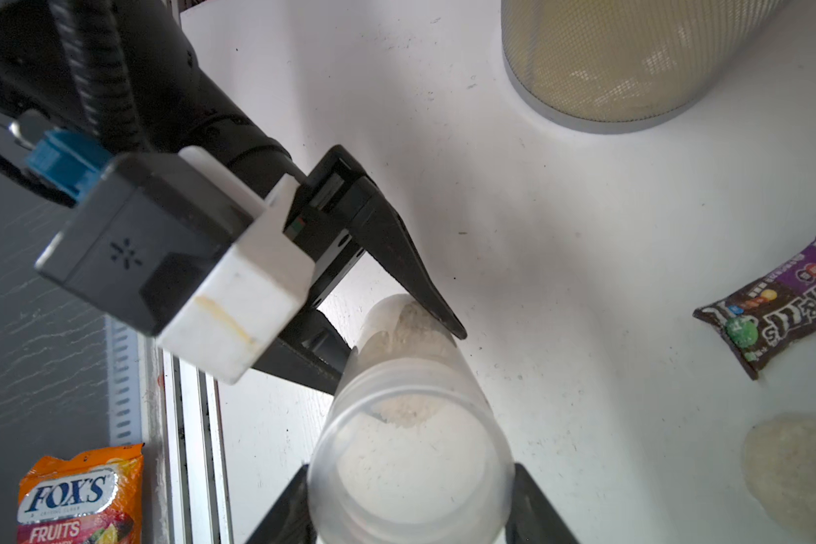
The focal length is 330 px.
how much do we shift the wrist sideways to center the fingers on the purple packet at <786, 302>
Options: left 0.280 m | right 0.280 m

right 0.280 m

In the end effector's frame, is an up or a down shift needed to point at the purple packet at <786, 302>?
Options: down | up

down

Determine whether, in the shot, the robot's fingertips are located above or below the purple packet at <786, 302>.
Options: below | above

below

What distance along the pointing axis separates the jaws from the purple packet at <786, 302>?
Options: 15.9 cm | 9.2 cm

15.9 cm

